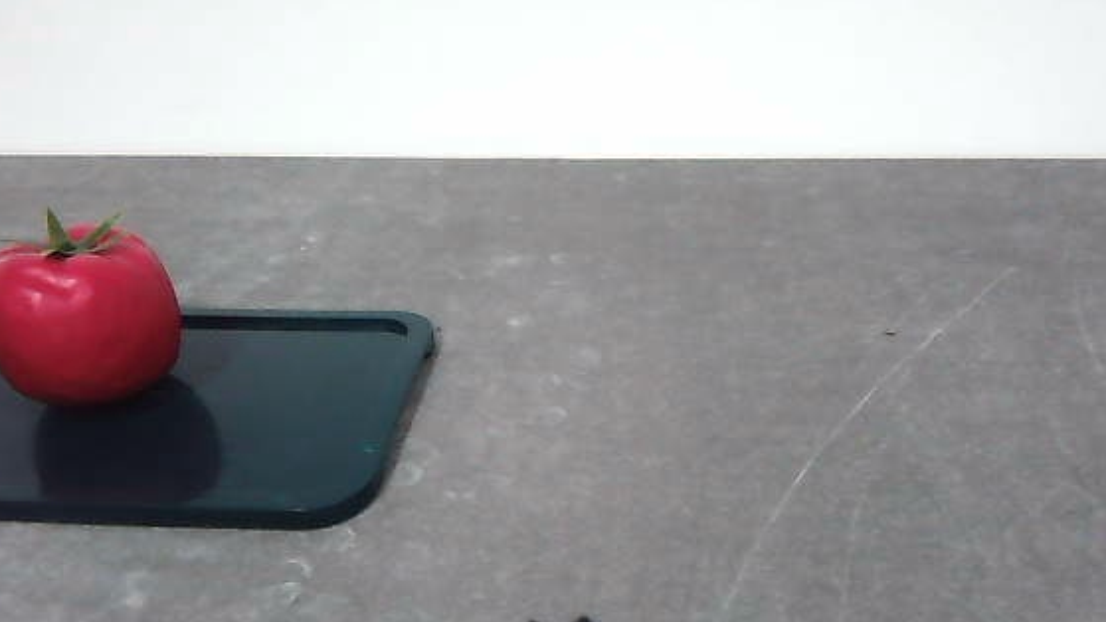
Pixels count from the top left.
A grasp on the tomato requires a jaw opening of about 0.075m.
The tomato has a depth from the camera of 0.349m.
